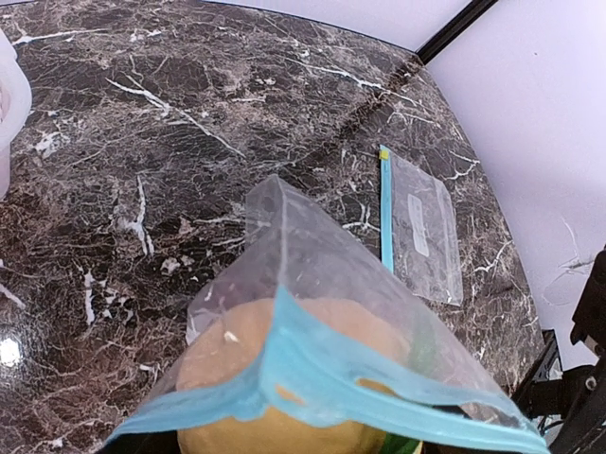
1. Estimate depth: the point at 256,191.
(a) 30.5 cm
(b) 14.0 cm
a
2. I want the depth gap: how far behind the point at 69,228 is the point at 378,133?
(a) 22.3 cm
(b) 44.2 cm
a
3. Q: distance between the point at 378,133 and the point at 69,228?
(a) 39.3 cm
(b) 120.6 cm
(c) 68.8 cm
a
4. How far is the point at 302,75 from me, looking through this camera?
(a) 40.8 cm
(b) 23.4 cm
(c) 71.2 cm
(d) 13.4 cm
a
